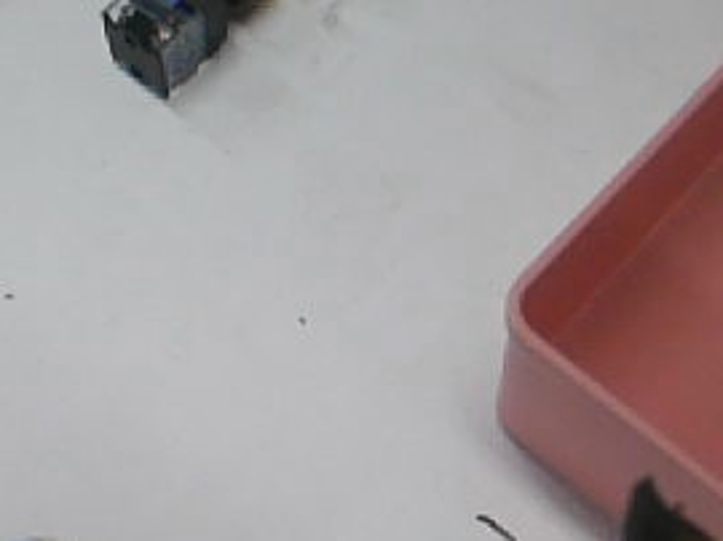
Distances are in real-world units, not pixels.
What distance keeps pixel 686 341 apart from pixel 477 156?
0.105 m

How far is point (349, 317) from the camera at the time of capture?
482mm

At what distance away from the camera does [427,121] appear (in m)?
0.516

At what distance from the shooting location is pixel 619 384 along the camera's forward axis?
47.3 centimetres

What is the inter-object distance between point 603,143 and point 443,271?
8.4 cm

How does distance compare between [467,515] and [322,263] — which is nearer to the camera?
[467,515]

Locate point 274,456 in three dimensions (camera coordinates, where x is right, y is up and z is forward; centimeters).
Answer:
(-3.1, -6.5, 46.1)

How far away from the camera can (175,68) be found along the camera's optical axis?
0.500 m

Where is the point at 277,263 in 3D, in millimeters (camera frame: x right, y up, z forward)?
(-31, 2, 489)

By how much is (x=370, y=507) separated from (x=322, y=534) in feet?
0.063

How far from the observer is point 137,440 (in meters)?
0.460

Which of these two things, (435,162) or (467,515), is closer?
(467,515)

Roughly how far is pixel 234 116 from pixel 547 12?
135 mm

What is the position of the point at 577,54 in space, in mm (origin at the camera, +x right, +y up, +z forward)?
(86, 86, 529)

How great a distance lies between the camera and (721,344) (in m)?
0.479

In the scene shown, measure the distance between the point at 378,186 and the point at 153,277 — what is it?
92 millimetres

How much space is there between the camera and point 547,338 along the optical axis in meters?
0.466

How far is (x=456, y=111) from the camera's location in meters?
0.518

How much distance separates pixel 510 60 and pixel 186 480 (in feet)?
0.690

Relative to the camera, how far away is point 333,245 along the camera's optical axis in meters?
0.493
